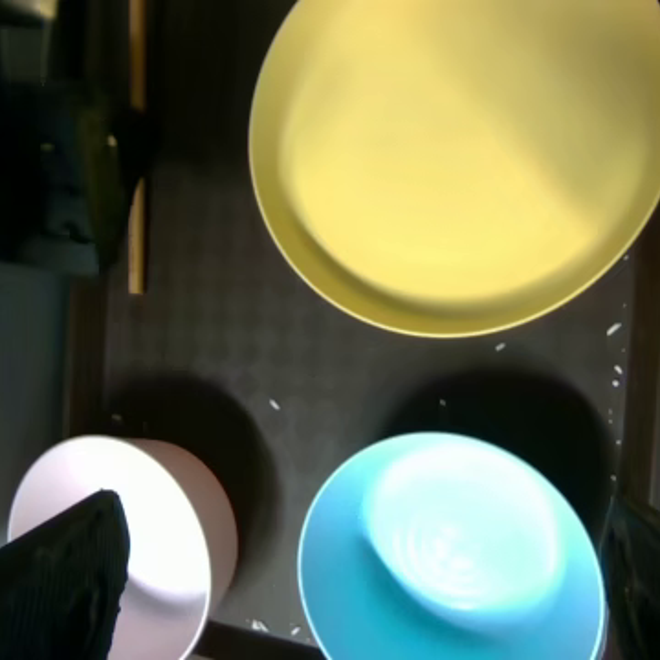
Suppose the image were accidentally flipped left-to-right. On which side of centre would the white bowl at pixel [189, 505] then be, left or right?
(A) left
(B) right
B

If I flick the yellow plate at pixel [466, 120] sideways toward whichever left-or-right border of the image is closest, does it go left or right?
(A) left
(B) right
B

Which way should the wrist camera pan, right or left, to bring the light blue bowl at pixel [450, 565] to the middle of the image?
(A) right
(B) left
A

